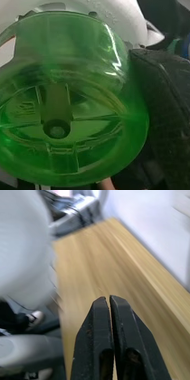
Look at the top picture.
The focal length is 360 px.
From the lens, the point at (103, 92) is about 0.083 m away.
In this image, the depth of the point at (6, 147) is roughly 0.090 m.
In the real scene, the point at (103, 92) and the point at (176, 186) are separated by 0.024 m, point to point.
